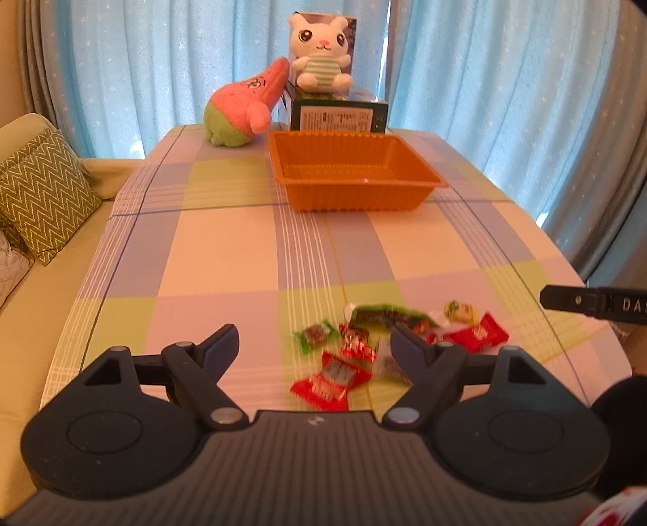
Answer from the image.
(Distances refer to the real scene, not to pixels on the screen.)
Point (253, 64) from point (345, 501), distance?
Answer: About 102 centimeters apart.
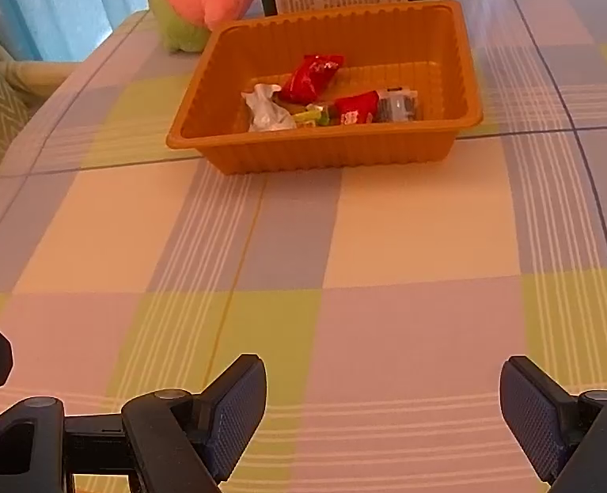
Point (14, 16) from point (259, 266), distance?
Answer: About 136 centimeters apart.
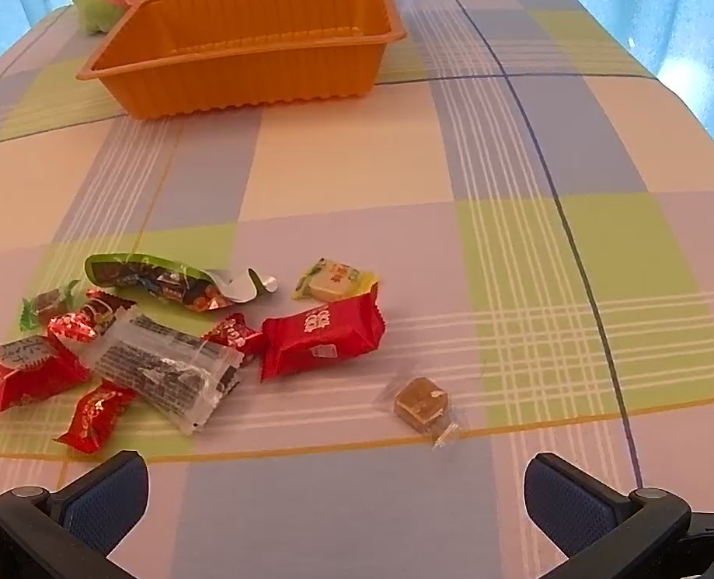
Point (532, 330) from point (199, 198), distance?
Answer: About 25 centimeters apart.
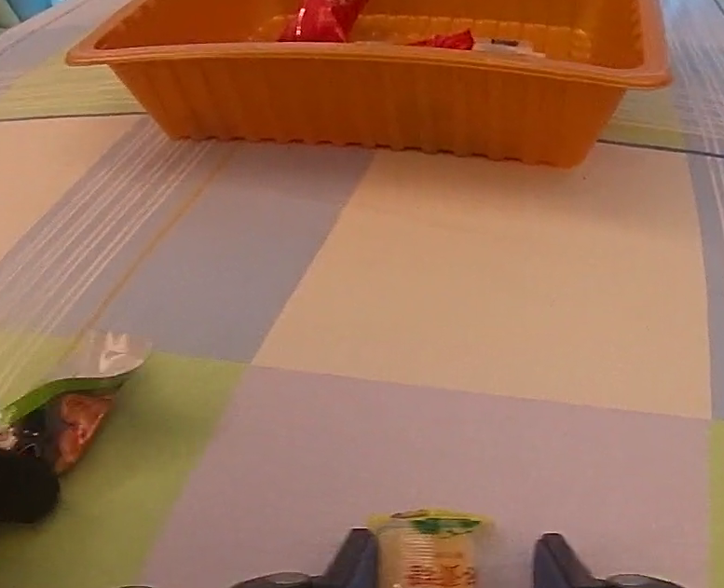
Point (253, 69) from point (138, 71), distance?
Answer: About 6 centimeters apart.
